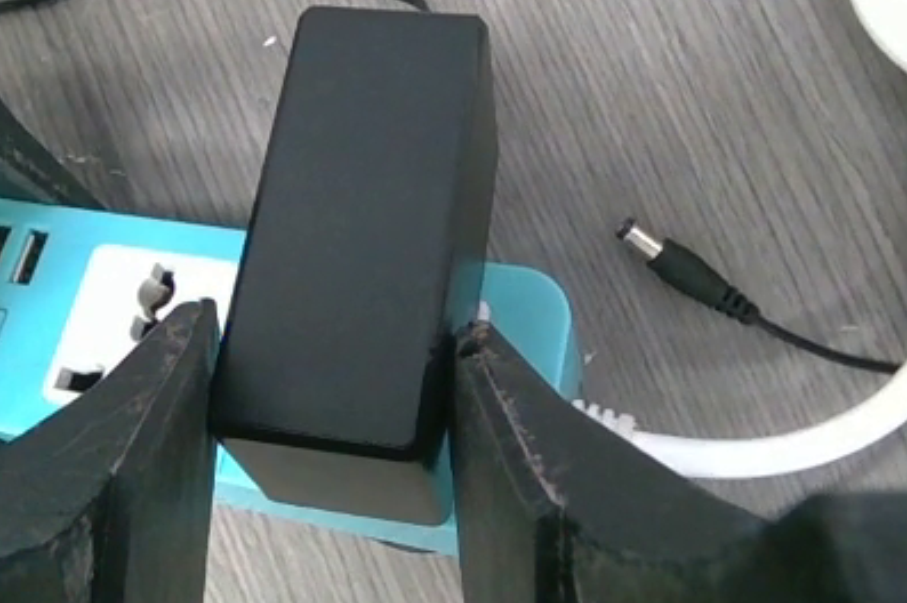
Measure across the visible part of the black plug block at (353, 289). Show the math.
Actual size ≈ 7.3 cm
Edge pixels: (322, 507), (394, 12)
Size in pixels = sqrt((394 - 322)^2 + (507 - 12)^2) = 500 px
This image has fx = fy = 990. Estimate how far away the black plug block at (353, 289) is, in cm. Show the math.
Distance from the camera = focal length * actual size / size in pixels = 990 * 7.3 / 500 = 14.5 cm
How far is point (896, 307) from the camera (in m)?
0.212
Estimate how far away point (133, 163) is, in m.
0.241
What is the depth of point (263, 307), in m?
0.133
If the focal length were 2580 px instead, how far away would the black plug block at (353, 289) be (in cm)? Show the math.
Distance from the camera = focal length * actual size / size in pixels = 2580 * 7.3 / 500 = 37.7 cm
